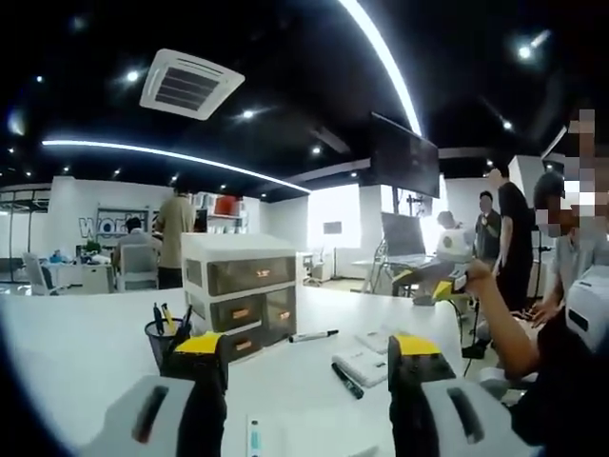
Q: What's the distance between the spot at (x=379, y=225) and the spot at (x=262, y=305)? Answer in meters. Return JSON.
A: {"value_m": 4.74}
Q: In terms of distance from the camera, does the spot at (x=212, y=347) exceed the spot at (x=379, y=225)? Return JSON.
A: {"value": false}
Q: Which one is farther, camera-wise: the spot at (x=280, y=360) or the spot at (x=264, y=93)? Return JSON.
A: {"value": "spot at (x=264, y=93)"}
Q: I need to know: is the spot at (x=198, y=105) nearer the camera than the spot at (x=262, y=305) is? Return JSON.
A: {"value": false}
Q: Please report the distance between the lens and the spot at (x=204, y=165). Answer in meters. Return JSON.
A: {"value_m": 3.87}
